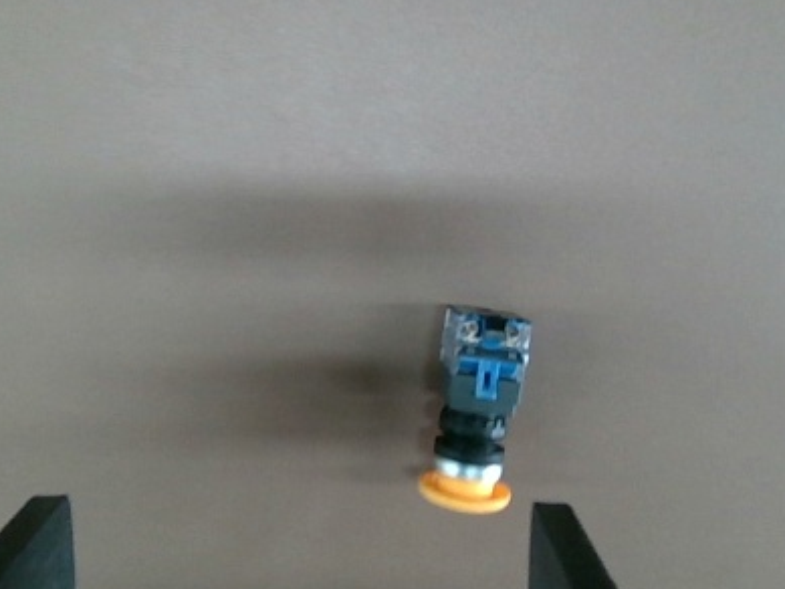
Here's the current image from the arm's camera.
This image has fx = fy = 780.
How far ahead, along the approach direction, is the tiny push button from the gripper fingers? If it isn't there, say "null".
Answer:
~5.9 in
